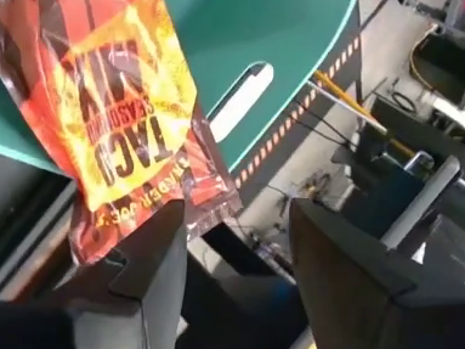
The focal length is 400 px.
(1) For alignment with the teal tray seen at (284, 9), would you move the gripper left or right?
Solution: right
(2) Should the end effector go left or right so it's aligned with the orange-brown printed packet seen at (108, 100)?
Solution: left
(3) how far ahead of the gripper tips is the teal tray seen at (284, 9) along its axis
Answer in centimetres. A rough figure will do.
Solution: 10 cm
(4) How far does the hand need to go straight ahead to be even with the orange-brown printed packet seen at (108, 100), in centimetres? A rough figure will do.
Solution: 5 cm
